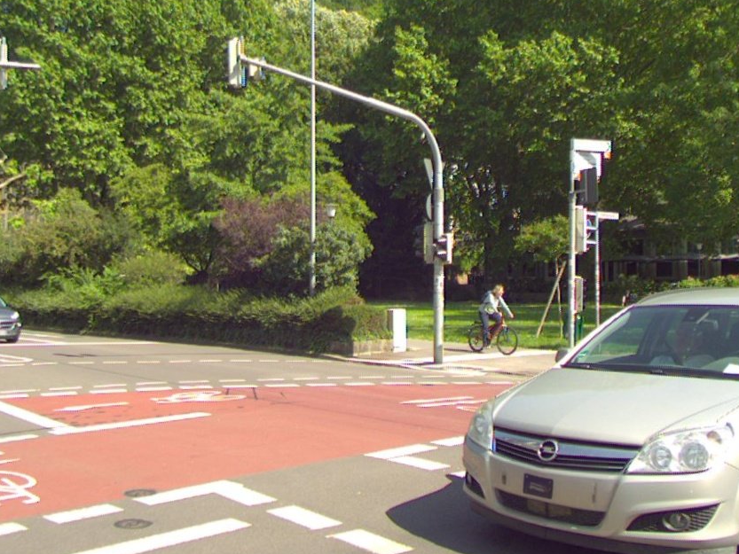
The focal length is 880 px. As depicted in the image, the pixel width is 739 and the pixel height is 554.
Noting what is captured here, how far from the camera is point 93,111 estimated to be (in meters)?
68.1

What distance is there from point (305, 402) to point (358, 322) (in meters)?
10.3

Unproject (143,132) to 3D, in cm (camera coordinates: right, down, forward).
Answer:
(-1898, -1163, 7207)

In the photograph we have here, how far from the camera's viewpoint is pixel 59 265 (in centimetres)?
3342

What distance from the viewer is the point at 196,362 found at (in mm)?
17811

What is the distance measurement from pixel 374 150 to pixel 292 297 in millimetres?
53185

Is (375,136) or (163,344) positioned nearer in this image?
(163,344)

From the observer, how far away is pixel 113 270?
30.9 meters

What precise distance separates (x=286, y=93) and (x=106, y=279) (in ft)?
43.8

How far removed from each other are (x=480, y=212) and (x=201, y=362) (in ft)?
179

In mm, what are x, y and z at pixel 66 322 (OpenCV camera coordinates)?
(-11053, 1583, 31084)

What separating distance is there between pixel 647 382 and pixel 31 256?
32.3 m

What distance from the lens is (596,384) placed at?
5.37 m

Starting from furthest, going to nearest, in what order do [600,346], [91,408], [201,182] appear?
1. [201,182]
2. [91,408]
3. [600,346]

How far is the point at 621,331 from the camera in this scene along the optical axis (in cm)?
630

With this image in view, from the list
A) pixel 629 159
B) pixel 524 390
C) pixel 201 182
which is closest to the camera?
pixel 524 390

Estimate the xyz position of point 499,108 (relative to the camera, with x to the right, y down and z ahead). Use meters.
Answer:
(8.83, -11.23, 62.43)

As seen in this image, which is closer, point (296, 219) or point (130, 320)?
point (296, 219)

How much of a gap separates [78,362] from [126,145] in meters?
55.2

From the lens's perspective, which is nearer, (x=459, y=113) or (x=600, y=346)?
(x=600, y=346)

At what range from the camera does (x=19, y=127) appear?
66238 mm

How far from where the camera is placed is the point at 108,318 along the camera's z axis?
29.3m

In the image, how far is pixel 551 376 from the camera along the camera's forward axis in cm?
579
